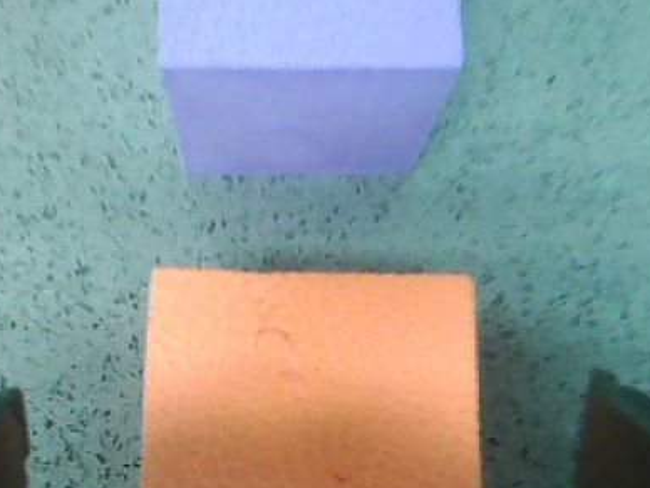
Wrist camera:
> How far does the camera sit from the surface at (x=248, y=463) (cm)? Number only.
13.5
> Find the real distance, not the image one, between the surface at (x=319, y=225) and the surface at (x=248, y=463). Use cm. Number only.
9.0
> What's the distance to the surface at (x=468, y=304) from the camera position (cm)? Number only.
14.7
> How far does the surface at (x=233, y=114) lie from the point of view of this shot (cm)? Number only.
18.0
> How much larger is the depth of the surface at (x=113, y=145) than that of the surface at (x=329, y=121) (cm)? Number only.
3.5
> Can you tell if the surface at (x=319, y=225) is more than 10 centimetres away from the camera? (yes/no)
yes
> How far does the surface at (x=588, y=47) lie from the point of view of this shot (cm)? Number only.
23.3
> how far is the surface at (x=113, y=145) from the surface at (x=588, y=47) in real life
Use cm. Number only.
13.3
